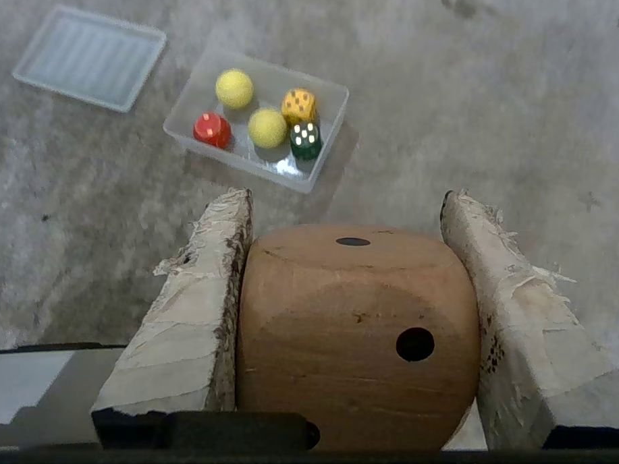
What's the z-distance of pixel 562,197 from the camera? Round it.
0.70 m
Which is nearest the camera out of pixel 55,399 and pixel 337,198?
Pixel 55,399
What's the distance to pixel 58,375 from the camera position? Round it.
0.44 m
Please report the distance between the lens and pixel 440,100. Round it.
0.76 m
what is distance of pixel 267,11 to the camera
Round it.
0.85 m
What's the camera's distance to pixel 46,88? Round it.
0.85 m
